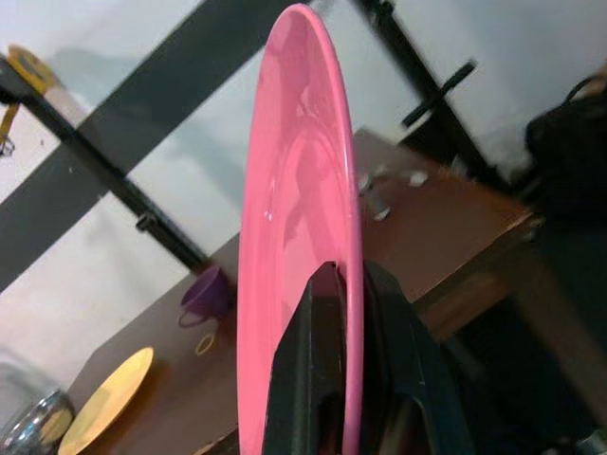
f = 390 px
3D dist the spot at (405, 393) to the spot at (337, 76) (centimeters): 6
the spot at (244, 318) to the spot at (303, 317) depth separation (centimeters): 14
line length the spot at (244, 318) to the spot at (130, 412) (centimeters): 47
